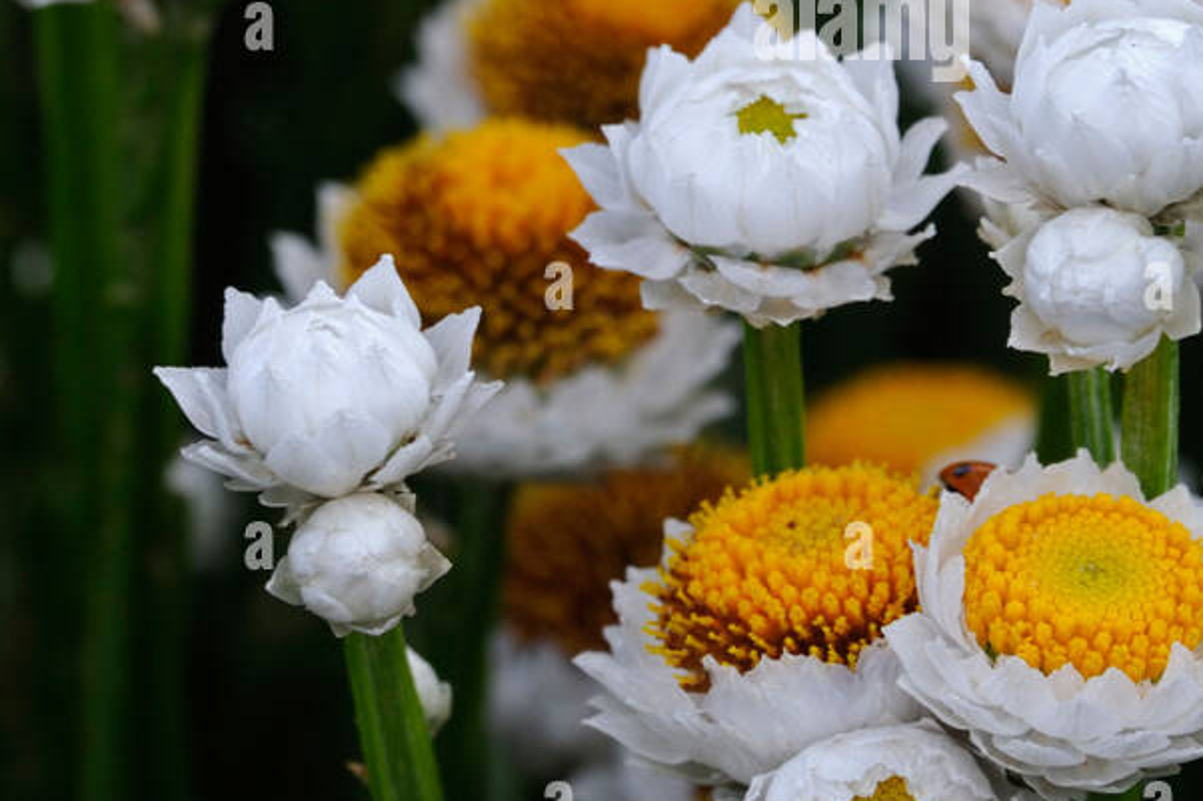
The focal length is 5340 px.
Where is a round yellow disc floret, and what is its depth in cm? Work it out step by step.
Position in the image: (496, 248)
Endpoints: (378, 158), (634, 350)
Apparent span = sqrt((634 - 378)^2 + (350 - 158)^2) = 320 px
Physical span ≈ 1.6 cm
Distance from the camera = focal length * physical span / apparent span = 5340 * 1.6 / 320 = 26.7 cm
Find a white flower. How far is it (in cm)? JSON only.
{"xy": [1090, 628], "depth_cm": 22.0}
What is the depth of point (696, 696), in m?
0.233
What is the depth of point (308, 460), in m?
0.224
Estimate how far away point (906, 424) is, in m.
0.313
